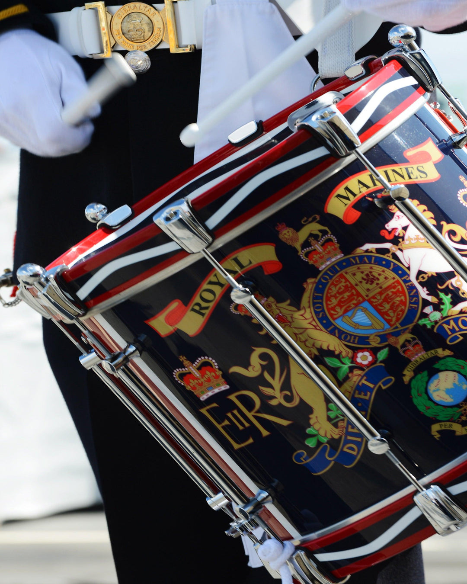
Input: I'm curious how wide the belt buckle medallion is. Answer in cm.
Output: Approximately 5.0 cm.
Input: What depth would a depth sensor at the camera report for the belt buckle medallion? Answer in cm.
Output: I'd estimate 97.5 cm.
Input: Find the distance between the drumstick at (269, 74) and the belt buckle medallion at (138, 27). Answer in cm.
Output: I get 22.9 cm.
